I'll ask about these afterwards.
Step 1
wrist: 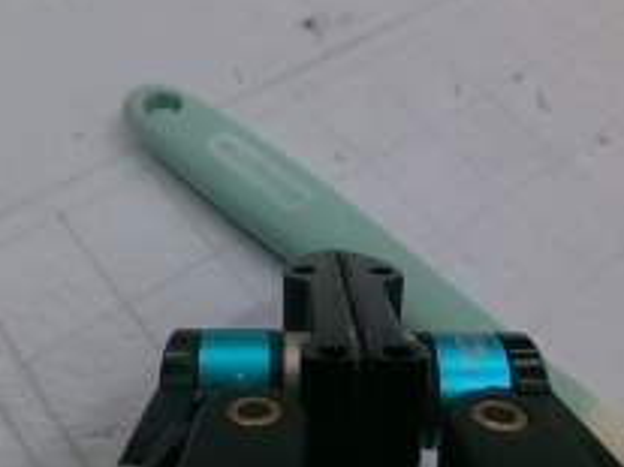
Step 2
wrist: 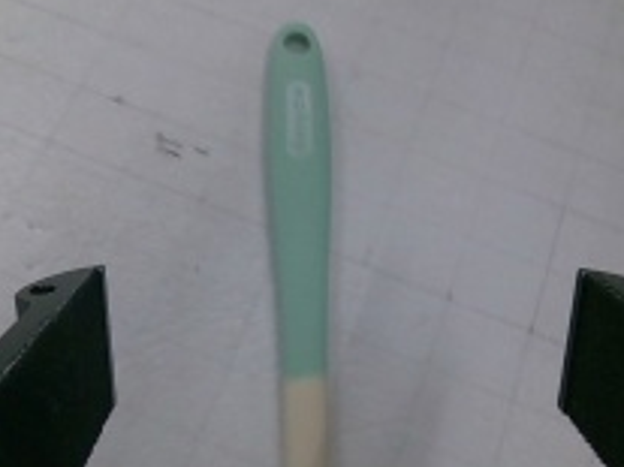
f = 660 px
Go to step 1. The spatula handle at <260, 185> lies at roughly 5 inches from the camera.
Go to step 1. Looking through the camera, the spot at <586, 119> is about 6 inches away.
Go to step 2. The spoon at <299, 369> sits 7 inches from the camera.
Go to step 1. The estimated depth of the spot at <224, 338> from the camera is 3 inches.
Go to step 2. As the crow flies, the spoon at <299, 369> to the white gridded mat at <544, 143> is 4 inches.
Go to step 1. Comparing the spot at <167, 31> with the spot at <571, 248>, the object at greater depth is the spot at <167, 31>.
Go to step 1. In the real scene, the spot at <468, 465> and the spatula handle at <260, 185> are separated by 3 inches, point to point.
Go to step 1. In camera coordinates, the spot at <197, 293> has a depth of 5 inches.
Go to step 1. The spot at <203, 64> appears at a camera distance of 6 inches.
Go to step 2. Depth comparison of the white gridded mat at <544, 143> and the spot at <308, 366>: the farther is the white gridded mat at <544, 143>.
